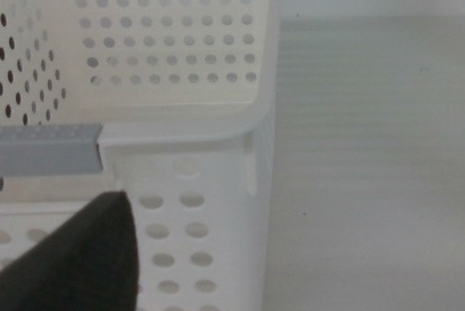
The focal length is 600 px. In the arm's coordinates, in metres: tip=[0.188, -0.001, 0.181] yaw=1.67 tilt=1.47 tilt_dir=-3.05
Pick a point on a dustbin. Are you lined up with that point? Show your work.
Dustbin: pixel (193, 32)
Where the gripper would land if it went straight down: below the image
Error right in the image ~ -0.087 m
Error up in the image ~ 0.325 m
Image right, in the arm's axes = (cos(yaw), sin(yaw)) = (cos(1.67), sin(1.67)) = (-0.099, 0.995)
Image up, in the arm's axes = (-sin(yaw), cos(yaw)) = (-0.995, -0.099)
Move = error right * image right + error up * image up = -0.087 * (-0.099, 0.995) + 0.325 * (-0.995, -0.099) = (-0.315, -0.119) m
Goal = tip + move = (0.188, -0.001) + (-0.315, -0.119) = (-0.127, -0.120) m
Distance to move = sqrt((-0.315)**2 + (-0.119)**2) = 0.337 m
Lined up (within 0.02 m)? 0.337 >= 0.02, so no
